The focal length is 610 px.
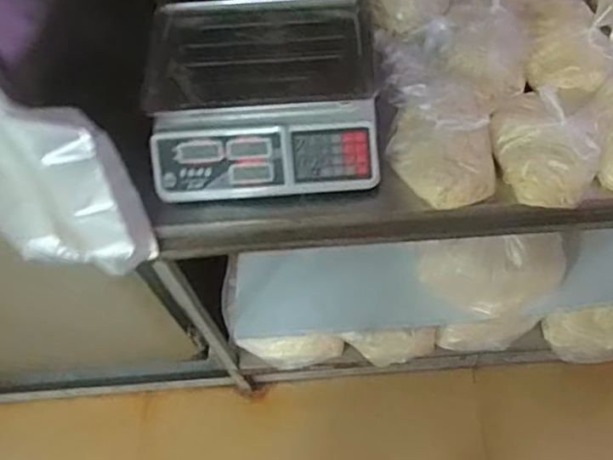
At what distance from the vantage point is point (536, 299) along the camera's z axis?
1188 mm

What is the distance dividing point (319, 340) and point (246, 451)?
16.04 inches

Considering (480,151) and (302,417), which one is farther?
(302,417)

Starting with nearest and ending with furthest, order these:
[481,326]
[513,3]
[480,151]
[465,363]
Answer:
[480,151] < [513,3] < [481,326] < [465,363]

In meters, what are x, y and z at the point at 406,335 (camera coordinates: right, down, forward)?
(0.212, 0.223, 1.264)

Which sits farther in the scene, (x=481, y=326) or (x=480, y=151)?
(x=481, y=326)

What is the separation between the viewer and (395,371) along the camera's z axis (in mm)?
1436

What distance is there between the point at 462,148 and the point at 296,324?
634 mm

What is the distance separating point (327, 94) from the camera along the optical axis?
0.95m

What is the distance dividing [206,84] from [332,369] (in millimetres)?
737

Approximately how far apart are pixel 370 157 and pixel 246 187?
18.9 centimetres

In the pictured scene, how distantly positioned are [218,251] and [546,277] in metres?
0.64

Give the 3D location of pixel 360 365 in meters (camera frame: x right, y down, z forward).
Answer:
(0.130, 0.321, 1.429)

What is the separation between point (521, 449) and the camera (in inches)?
52.31

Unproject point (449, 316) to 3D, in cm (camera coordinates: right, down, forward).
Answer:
(29.5, 17.9, 122.6)

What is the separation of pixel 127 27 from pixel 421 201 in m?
0.72

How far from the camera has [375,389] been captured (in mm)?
1426

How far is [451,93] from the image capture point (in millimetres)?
943

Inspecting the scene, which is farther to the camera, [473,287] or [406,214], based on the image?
[473,287]

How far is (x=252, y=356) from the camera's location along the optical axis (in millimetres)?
1389

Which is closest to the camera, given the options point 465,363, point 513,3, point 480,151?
point 480,151

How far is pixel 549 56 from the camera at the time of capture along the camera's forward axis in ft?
3.17

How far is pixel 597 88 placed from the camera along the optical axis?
933 mm
